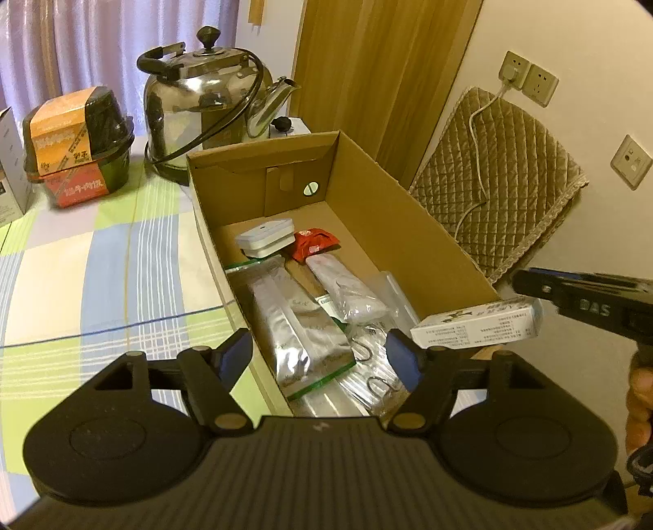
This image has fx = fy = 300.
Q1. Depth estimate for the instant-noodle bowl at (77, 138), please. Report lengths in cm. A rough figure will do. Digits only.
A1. 30

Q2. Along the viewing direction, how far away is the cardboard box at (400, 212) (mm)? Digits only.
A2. 336

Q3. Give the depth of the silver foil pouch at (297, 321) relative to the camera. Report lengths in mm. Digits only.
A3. 259

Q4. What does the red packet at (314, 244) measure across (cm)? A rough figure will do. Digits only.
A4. 4

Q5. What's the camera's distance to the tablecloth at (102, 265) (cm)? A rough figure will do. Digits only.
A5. 33

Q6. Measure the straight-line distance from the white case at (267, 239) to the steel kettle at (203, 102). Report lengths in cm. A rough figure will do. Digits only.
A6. 23

